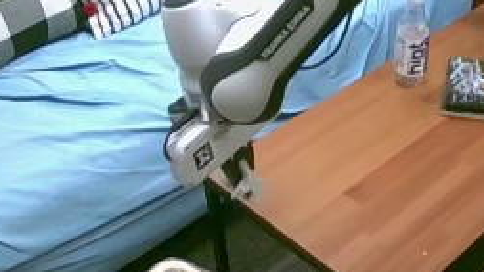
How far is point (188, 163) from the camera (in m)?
1.01
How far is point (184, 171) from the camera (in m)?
1.01
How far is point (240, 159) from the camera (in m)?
1.10
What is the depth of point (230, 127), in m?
1.06
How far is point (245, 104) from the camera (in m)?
0.88
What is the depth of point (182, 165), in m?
1.00
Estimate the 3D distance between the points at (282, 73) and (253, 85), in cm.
3.5
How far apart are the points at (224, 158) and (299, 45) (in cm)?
29.0
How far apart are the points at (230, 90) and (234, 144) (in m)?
0.22
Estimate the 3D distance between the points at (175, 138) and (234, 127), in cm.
9.5
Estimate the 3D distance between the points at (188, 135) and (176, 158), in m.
0.03
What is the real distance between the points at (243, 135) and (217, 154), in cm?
5.3
